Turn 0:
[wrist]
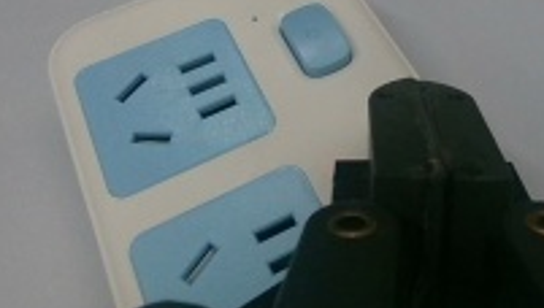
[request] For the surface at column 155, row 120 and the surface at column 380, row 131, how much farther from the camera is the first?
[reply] 0.036 meters.
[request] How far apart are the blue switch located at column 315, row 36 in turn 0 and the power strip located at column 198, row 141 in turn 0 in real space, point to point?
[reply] 0.033 meters.
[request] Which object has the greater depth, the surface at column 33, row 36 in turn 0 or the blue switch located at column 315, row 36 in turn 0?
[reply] The surface at column 33, row 36 in turn 0.
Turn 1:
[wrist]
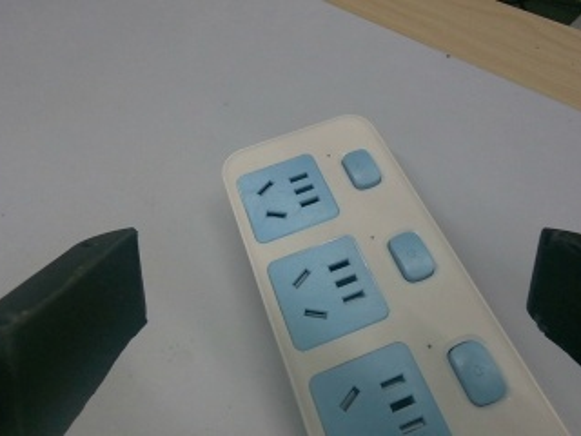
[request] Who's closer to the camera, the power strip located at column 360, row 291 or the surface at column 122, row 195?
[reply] The power strip located at column 360, row 291.
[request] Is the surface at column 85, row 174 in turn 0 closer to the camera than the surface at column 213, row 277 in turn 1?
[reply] Yep.
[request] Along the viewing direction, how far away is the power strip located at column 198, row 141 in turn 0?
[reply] 0.119 meters.
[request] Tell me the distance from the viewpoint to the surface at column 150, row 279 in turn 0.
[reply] 0.108 meters.
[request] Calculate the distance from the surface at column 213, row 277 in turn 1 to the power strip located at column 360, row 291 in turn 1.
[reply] 0.071 meters.
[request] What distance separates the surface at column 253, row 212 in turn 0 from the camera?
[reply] 0.110 meters.
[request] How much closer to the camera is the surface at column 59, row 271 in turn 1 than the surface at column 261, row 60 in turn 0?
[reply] 0.055 meters.
